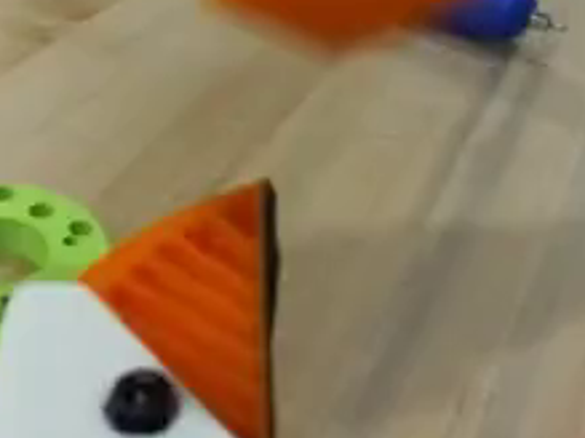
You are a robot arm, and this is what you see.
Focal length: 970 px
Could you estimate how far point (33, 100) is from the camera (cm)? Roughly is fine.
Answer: Roughly 48 cm.
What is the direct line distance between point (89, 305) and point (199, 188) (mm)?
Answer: Roughly 281 mm.
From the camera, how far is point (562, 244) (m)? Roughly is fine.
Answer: Roughly 0.47 m.
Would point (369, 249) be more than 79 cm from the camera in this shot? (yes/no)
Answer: No.
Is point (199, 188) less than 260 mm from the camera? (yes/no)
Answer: No.
